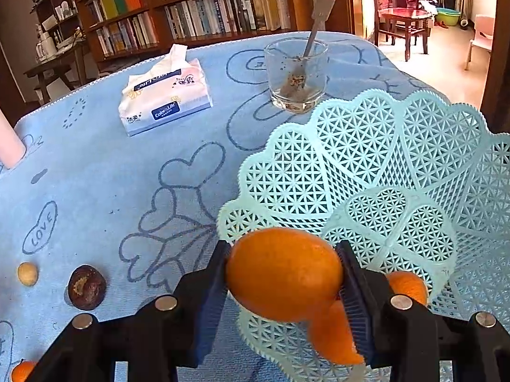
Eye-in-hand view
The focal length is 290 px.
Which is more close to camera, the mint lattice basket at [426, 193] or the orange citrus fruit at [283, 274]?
orange citrus fruit
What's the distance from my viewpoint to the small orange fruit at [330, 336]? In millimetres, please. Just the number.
127
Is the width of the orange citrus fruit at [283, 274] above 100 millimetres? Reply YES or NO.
NO
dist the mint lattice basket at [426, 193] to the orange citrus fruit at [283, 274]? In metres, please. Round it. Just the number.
0.16
